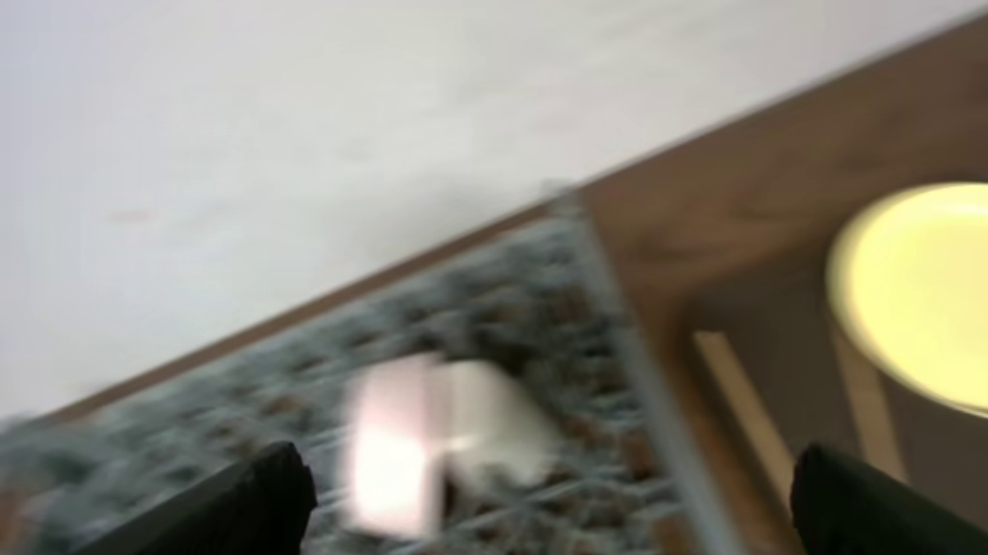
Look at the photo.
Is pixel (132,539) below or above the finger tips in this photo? below
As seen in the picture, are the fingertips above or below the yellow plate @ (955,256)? below
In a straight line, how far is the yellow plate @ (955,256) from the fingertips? approximately 0.428 m
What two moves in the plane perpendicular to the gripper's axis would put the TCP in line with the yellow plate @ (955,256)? 0.301 m right and 0.086 m down
